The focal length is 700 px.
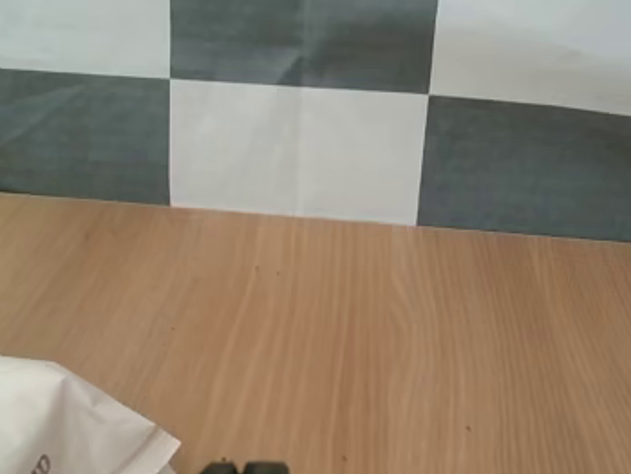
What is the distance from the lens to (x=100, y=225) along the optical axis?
0.42 metres

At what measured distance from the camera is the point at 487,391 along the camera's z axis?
30.7 cm

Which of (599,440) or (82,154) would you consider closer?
(599,440)

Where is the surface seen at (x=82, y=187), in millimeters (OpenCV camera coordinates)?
(-147, -31, 449)

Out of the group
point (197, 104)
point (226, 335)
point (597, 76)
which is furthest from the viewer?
point (197, 104)

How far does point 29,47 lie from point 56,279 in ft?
0.49

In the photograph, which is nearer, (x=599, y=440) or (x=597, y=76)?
(x=599, y=440)

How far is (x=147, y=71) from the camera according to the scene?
1.406ft

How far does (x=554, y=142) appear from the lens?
0.41 metres

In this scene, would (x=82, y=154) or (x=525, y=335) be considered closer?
(x=525, y=335)

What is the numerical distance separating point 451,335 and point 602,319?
8.4cm

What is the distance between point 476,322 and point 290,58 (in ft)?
0.62

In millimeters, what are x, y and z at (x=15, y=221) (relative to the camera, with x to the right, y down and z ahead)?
(-180, -9, 425)

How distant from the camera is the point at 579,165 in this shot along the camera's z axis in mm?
417

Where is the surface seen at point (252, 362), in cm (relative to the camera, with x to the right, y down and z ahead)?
(-2.9, 5.8, 32.1)

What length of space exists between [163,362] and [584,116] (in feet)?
0.89

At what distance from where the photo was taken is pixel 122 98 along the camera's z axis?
0.43m

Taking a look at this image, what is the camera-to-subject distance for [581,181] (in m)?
0.42

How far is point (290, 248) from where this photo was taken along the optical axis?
16.16 inches

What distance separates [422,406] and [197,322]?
118 millimetres

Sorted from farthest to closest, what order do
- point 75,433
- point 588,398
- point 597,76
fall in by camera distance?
point 597,76
point 588,398
point 75,433

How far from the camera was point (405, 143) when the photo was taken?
428 mm

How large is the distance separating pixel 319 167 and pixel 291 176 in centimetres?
1.8
